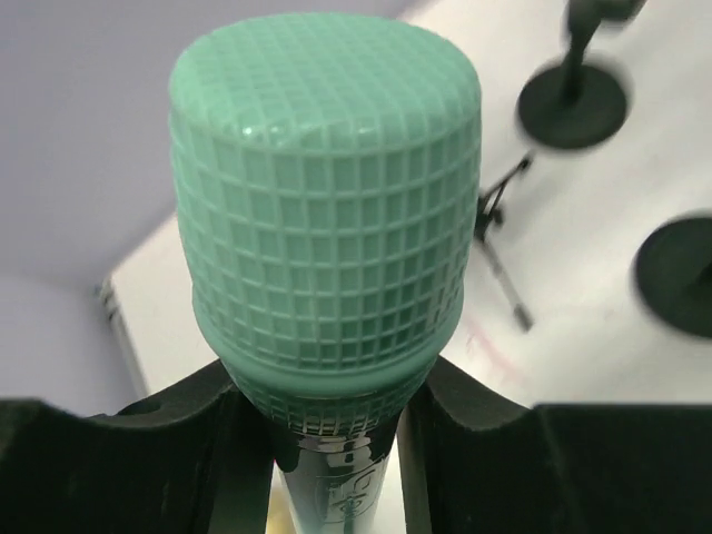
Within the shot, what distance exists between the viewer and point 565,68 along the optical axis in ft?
1.35

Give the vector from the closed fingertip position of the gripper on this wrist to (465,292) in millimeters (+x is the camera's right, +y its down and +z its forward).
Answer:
(118, 2, 309)

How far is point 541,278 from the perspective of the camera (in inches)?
17.07

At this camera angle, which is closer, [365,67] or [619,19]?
[365,67]

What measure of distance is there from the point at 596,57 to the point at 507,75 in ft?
0.30

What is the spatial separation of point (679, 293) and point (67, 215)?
69.1 cm

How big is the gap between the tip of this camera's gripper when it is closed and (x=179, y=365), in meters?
0.49

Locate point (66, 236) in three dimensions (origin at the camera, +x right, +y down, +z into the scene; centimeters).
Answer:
(-39.5, -4.9, 58.2)

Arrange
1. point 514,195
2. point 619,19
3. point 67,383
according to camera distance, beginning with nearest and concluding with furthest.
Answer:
1. point 619,19
2. point 514,195
3. point 67,383

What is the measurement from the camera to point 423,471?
0.07 meters

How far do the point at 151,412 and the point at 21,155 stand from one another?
54.5 cm

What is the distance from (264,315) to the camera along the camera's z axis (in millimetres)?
64

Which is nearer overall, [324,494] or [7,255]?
[324,494]

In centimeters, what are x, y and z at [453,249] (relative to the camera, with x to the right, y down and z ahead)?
(1.4, -0.3, 6.6)

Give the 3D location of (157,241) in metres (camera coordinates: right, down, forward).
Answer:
(-0.297, -0.045, 0.638)

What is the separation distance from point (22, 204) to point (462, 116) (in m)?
0.62

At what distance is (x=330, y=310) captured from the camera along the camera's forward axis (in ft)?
0.20

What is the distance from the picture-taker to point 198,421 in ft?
0.22

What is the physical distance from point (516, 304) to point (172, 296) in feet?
1.47

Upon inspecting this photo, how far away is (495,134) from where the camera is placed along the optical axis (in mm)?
490

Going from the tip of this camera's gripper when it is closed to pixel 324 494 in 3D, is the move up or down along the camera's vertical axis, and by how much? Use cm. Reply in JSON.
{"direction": "down", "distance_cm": 4.0}

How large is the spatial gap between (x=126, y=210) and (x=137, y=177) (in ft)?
0.20

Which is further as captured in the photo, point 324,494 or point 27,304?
point 27,304

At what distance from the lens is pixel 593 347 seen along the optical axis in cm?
40.1

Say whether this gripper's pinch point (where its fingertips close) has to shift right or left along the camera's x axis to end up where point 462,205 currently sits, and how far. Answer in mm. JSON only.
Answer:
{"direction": "right", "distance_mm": 21}

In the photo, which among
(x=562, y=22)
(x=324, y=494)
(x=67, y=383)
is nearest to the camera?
(x=324, y=494)

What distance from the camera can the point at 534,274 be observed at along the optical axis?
43.7 cm
